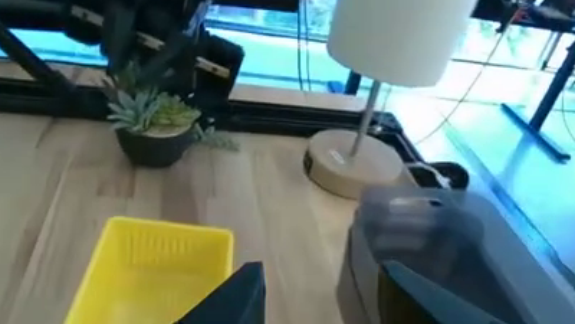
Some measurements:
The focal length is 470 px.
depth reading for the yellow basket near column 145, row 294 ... 43.4 centimeters
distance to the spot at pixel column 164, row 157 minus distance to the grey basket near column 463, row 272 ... 13.7 centimeters
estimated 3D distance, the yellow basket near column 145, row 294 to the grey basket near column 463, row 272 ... 31.7 centimeters
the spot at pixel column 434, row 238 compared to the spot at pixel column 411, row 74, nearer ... The spot at pixel column 434, row 238
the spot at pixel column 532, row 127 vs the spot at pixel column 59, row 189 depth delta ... 308.2 centimeters
